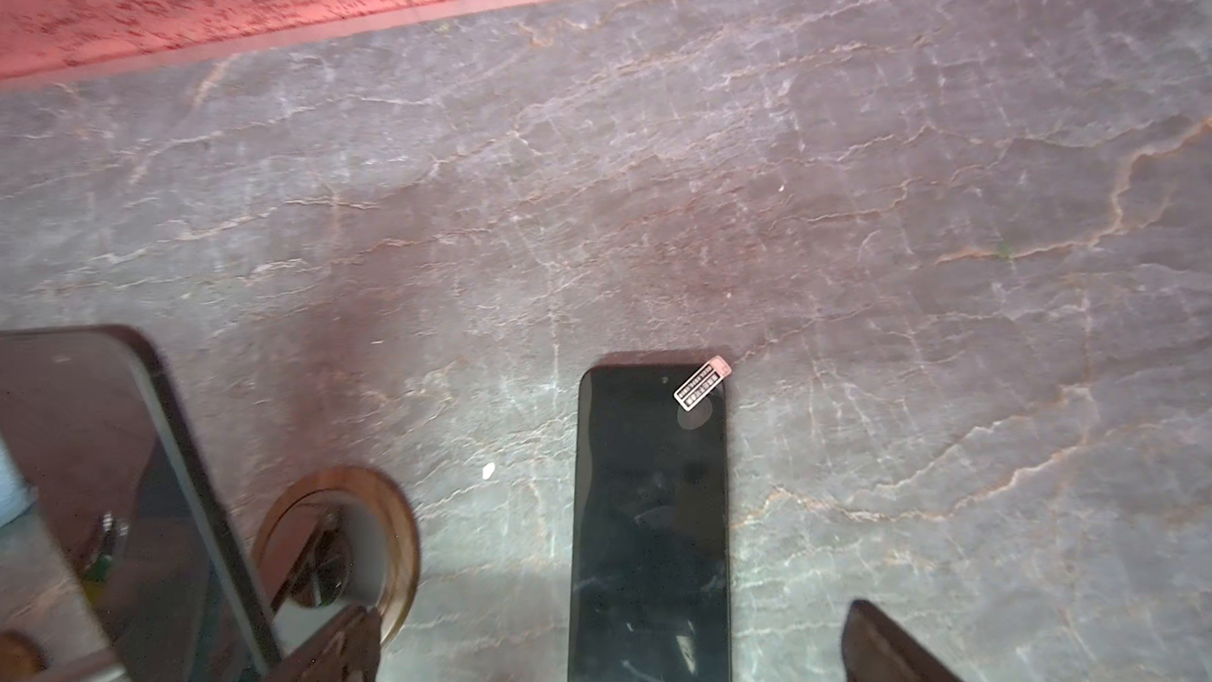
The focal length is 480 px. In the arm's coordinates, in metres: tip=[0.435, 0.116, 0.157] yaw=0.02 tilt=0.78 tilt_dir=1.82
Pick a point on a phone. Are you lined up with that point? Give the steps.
Phone: pixel (648, 578)
Where the gripper would land if it went straight down: (657, 563)
Offset right in the picture ≈ -0.004 m
Offset up in the picture ≈ -0.006 m
Picture right, in the arm's axes = (cos(yaw), sin(yaw)) = (cos(0.02), sin(0.02)) = (1.000, 0.020)
Picture up, in the arm's axes = (-sin(yaw), cos(yaw)) = (-0.020, 1.000)
Move = offset right × picture right + offset up × picture up = -0.004 × (1.000, 0.020) + (-0.006) × (-0.020, 1.000) = (-0.004, -0.006) m
New position = tip + move = (0.435, 0.116) + (-0.004, -0.006) = (0.431, 0.110) m
Length of the move = √((-0.004)² + (-0.006)²) = 0.007 m
Lined up (within 0.02 m)? 0.007 < 0.02, so yes
